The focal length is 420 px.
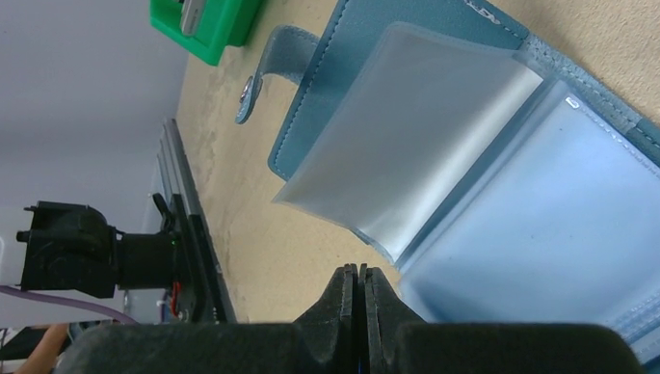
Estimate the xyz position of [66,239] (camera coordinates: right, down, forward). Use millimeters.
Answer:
(-252, 50, 421)

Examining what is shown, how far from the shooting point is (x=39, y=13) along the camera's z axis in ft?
1.884

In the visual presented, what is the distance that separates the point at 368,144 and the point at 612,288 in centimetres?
8.0

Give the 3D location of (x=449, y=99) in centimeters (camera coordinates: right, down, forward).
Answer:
(3.6, -2.6, 12.4)

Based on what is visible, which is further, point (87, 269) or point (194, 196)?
point (194, 196)

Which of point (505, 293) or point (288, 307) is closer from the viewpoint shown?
point (505, 293)

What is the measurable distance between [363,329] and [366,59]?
81 mm

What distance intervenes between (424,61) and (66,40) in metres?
0.643

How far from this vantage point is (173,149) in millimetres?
637

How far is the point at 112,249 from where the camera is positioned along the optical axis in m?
0.459

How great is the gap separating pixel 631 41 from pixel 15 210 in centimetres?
50.1

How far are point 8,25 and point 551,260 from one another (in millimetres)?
699

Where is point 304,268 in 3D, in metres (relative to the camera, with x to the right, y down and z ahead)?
(-0.015, 0.050, 0.259)

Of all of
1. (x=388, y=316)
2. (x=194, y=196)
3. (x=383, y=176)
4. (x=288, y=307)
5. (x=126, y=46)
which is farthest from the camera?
(x=126, y=46)

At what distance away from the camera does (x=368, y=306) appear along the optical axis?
0.098 metres

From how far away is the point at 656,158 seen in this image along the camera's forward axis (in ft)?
0.309

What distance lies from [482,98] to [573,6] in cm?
4.1

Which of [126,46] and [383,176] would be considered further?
[126,46]

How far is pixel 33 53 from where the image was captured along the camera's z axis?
1.960 ft

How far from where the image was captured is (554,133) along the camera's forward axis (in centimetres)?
11.5

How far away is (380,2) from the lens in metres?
0.119

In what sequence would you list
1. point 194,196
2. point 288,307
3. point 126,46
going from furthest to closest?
point 126,46, point 194,196, point 288,307

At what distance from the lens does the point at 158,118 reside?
2.331 feet
